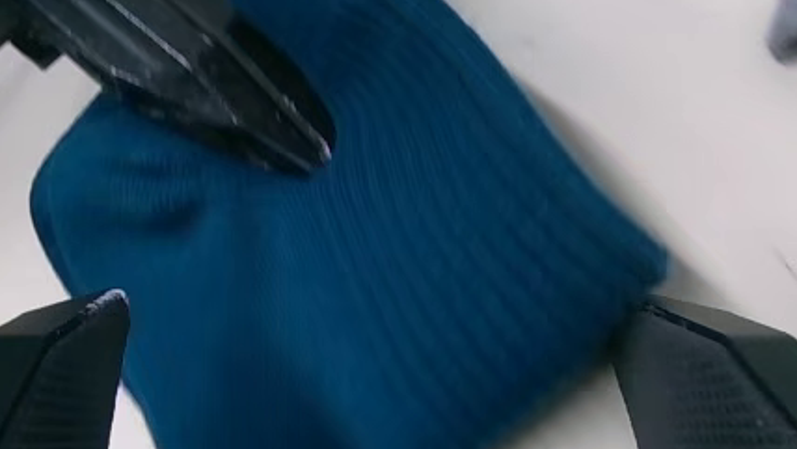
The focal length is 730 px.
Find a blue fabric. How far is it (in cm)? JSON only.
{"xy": [352, 326], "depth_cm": 11.2}
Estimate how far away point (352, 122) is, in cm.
12.7
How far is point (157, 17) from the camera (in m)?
0.129
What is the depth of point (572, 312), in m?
0.094
